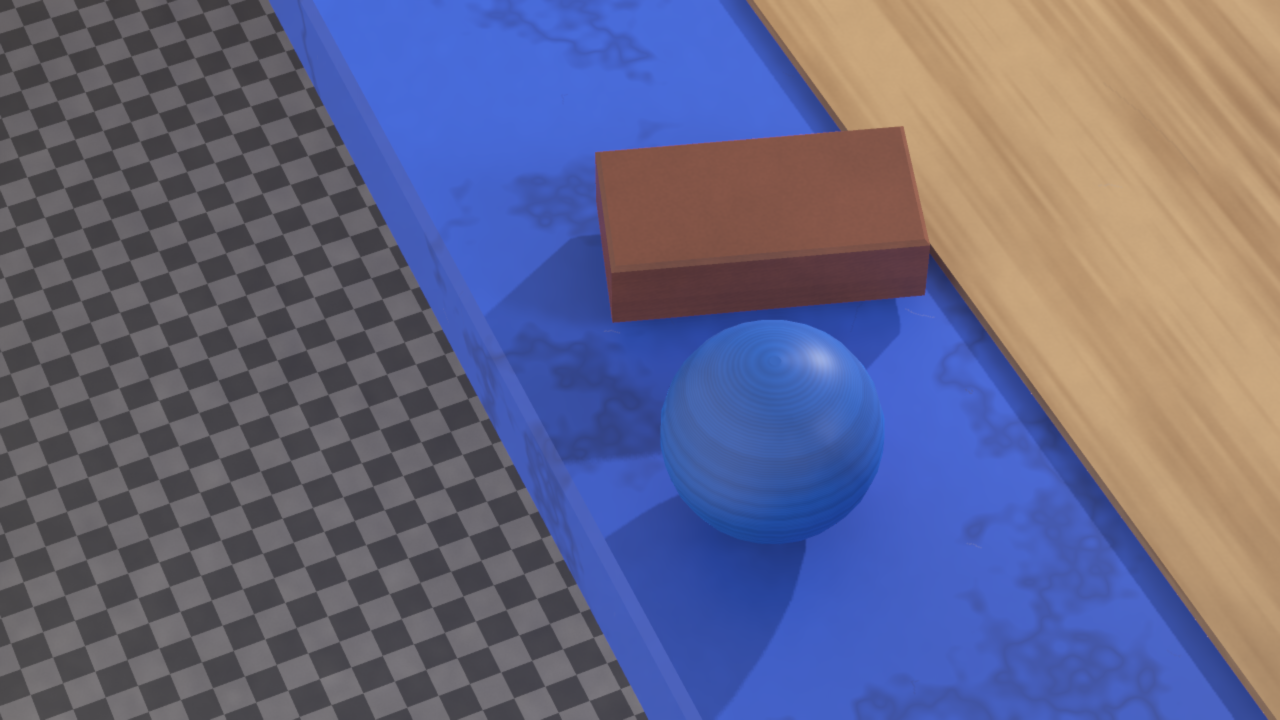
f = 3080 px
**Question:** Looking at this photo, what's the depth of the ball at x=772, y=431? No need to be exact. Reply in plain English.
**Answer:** The depth of the ball at x=772, y=431 is 21 in.

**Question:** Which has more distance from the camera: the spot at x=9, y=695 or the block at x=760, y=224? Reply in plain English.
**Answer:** In this photo, of the block at x=760, y=224 and the spot at x=9, y=695, the more distant one is the spot at x=9, y=695.

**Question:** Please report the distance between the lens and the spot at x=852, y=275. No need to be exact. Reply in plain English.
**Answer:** The spot at x=852, y=275 lies at roughly 23 in from the camera.

